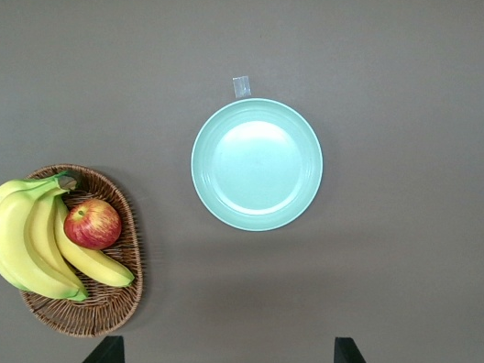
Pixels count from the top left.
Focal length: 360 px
How wide is the pale mint plate from the gripper's point of view? I need it in mm. Roughly is fine. Don't use digits.
Answer: one hundred ninety-six millimetres
Report the depth value at the pale mint plate. I need it in mm. Roughly is fine. Don't use digits.
Answer: five hundred forty-nine millimetres
